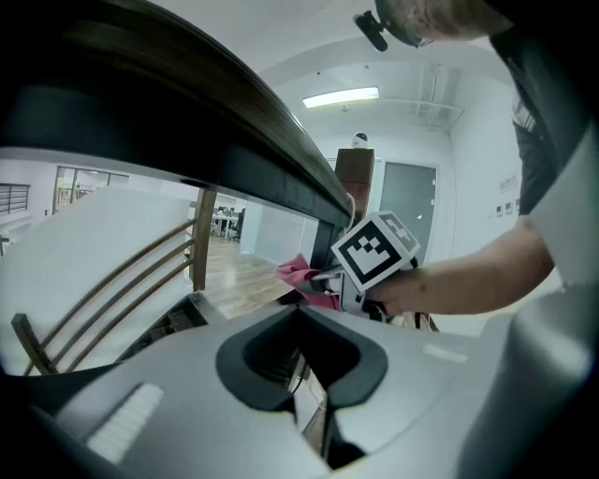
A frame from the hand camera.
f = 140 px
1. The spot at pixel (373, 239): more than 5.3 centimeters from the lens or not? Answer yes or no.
yes
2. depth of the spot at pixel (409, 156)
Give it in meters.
roughly 1.562 meters
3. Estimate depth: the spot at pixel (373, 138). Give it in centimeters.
roughly 178.2 centimeters
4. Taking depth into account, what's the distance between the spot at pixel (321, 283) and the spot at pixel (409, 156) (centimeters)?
roughly 246.8 centimeters
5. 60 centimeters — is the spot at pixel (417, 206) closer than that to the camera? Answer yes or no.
no
